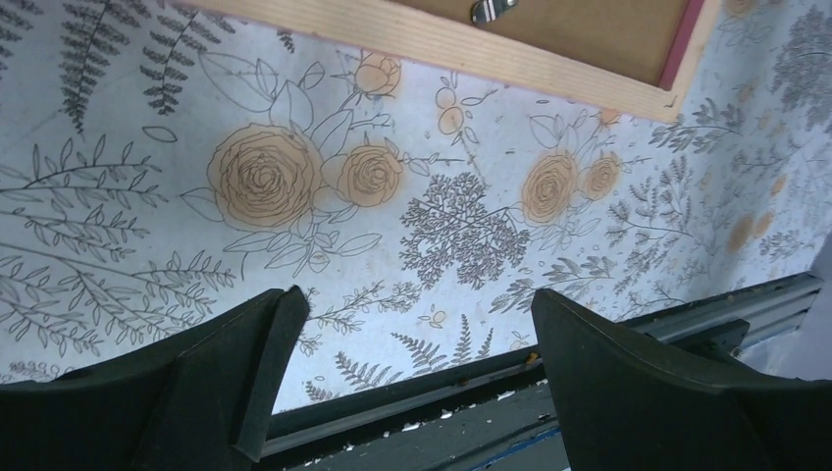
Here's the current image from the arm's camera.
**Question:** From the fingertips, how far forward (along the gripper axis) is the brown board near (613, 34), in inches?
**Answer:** 4.7 inches.

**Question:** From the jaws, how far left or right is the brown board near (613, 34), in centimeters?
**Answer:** Right by 9.5 centimeters.

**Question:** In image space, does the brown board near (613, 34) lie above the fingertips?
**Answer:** Yes.

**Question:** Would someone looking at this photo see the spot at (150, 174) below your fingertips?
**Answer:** No.

